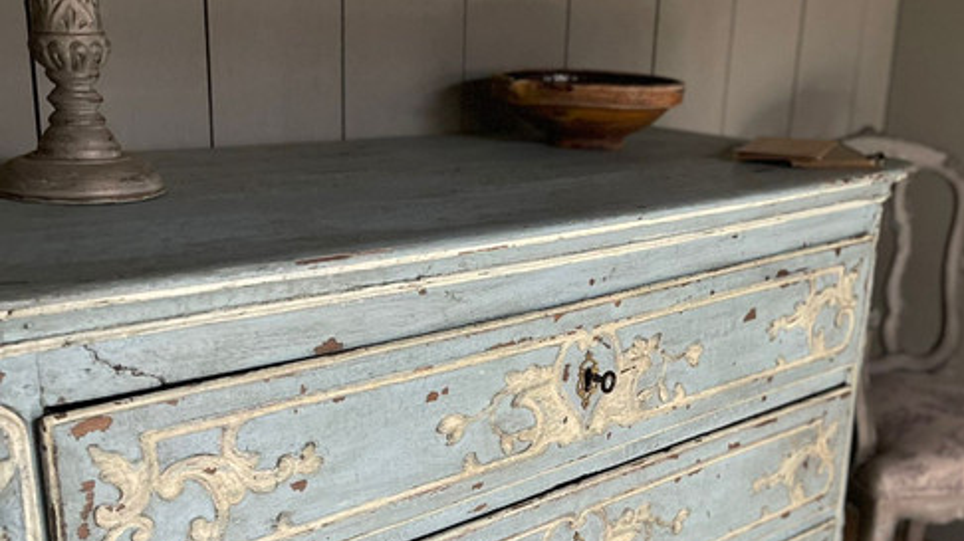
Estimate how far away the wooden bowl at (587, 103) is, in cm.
173.9
